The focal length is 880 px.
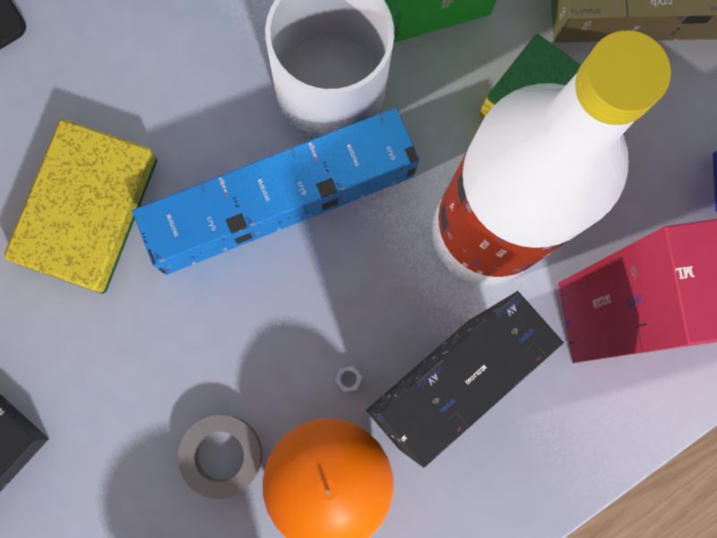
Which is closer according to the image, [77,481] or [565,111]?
[565,111]

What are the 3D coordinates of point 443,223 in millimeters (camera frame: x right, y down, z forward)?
(53, -28, 553)

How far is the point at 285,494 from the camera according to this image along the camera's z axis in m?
0.517

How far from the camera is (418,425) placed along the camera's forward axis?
1.406ft

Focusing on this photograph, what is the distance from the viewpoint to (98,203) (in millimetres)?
583

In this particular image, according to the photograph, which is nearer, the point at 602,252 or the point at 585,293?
the point at 585,293

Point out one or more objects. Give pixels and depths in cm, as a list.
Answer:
- nut (355, 372): 58.8 cm
- sponge (82, 206): 58.3 cm
- box (464, 378): 43.2 cm

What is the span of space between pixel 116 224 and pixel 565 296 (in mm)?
304

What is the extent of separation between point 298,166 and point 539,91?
20.4 cm

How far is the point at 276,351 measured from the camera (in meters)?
0.597

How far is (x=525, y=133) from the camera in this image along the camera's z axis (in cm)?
39.0

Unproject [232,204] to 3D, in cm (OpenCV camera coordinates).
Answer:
(-8.1, -4.1, 56.4)

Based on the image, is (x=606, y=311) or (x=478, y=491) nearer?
(x=606, y=311)

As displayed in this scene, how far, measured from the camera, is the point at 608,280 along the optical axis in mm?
503

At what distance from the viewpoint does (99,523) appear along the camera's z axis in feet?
1.894

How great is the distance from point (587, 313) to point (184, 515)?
0.292m

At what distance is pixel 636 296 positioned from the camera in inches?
18.16

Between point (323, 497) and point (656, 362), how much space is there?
25.2 cm
